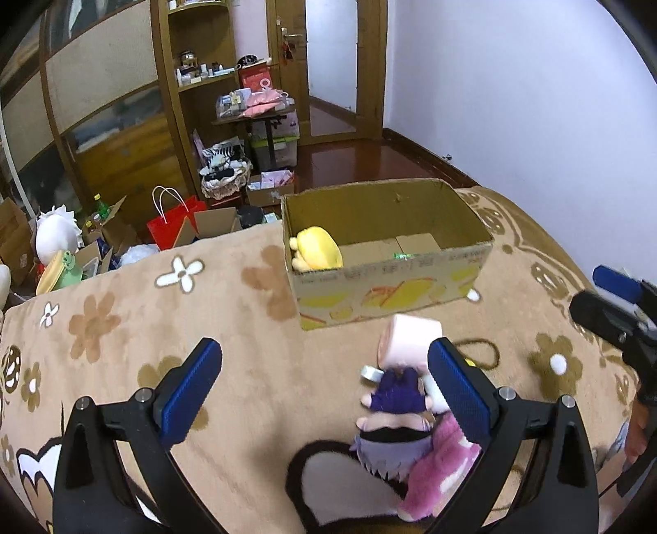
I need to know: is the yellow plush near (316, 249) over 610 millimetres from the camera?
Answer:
no
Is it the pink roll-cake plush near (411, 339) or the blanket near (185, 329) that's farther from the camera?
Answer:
blanket
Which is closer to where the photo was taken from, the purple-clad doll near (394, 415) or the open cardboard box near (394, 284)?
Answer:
purple-clad doll
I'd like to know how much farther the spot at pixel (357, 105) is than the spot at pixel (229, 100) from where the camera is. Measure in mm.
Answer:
764
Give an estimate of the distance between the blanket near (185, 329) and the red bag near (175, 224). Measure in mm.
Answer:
583
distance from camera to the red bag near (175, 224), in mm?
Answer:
745
